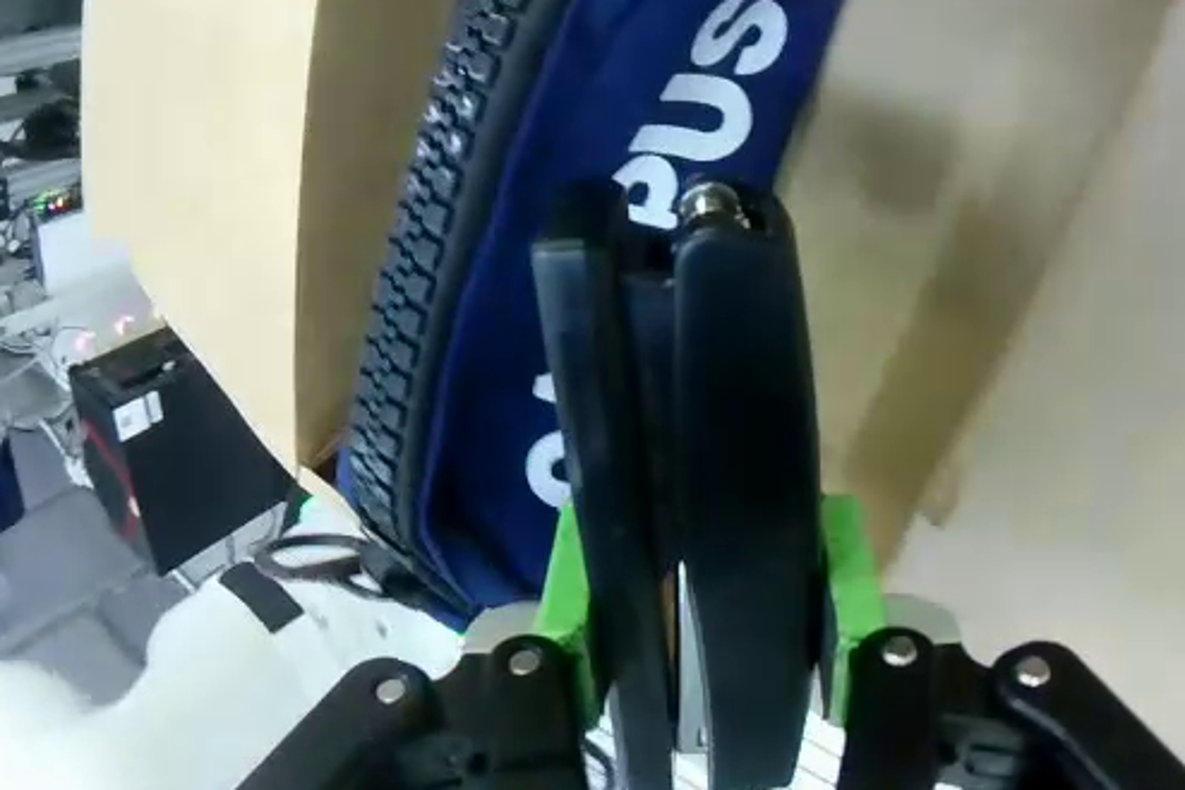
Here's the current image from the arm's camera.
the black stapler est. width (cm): 3
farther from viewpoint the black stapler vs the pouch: pouch
